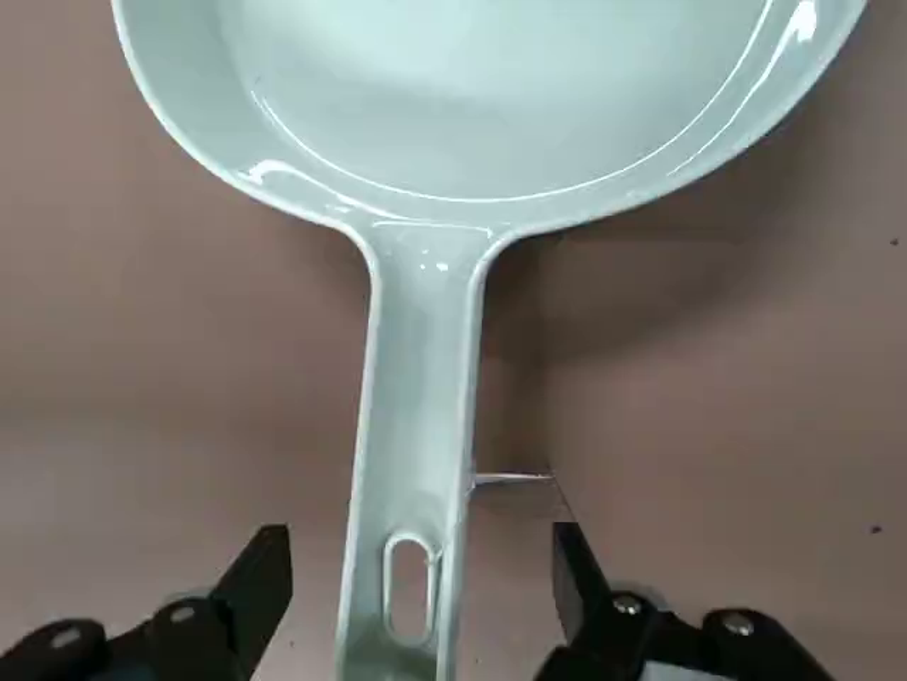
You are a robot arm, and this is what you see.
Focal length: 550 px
Along the camera's viewing axis, the handle is 14 cm out.
The planar move that aligns the end effector with the handle is 0 cm to the left and 4 cm up.
